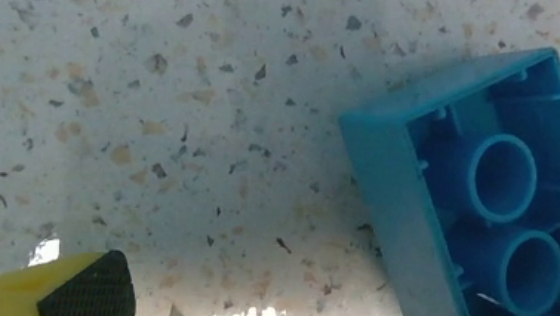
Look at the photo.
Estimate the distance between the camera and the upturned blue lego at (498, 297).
3.5in
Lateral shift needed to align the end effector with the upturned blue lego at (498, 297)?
0.8in right
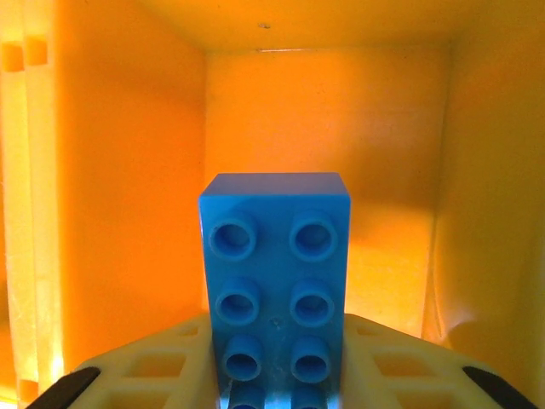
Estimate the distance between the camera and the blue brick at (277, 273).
2.8in
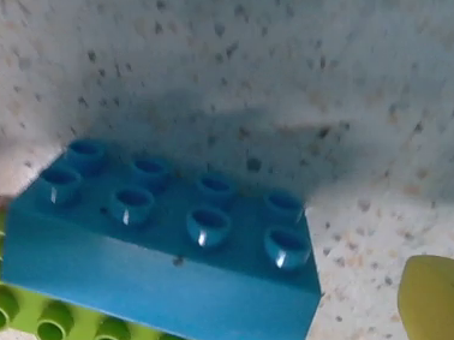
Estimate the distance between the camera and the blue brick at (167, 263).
3.6in
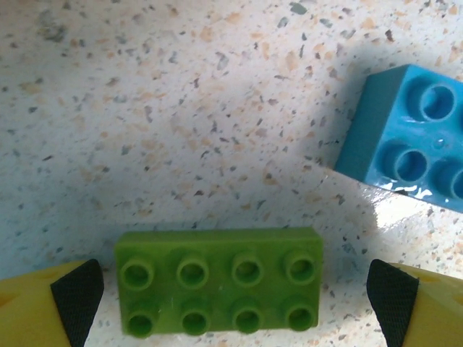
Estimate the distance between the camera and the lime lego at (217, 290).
3.4in
